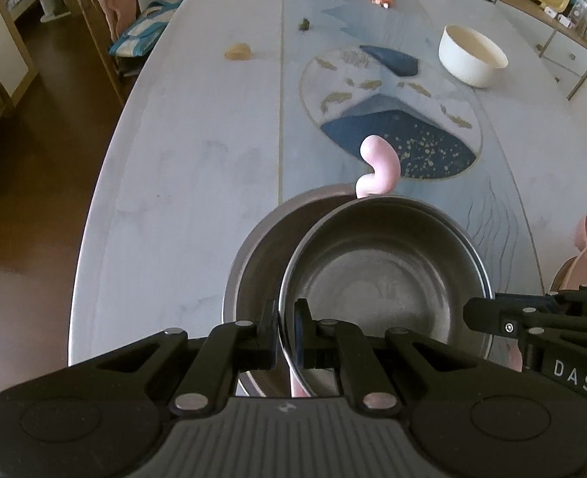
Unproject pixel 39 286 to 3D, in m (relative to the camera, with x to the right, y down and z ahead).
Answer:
(-0.991, 0.194, 0.956)

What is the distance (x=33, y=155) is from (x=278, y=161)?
1.586 metres

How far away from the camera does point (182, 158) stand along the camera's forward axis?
0.311 metres

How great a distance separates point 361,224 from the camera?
179 mm

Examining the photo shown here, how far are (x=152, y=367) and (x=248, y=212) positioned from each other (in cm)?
22.8

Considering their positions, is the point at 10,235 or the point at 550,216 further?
the point at 10,235

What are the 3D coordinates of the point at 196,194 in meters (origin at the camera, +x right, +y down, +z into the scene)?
(-0.092, -0.042, 0.295)

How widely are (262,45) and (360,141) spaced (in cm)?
21.5

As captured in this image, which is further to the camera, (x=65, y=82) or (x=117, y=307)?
(x=65, y=82)

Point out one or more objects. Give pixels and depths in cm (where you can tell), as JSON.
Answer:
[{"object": "white bowl", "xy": [471, 56], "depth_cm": 34.8}, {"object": "long grey table", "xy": [203, 124], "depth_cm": 33.0}, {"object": "pink handle", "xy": [380, 167]}]

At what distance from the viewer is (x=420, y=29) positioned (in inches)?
18.26

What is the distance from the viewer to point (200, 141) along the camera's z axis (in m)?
0.321

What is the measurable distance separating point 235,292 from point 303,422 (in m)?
0.148

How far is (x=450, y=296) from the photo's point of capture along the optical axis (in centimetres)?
18.0

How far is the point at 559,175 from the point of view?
35.4cm

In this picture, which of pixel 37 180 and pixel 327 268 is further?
pixel 37 180

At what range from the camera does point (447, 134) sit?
1.163 feet

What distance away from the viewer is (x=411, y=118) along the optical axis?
0.359 meters
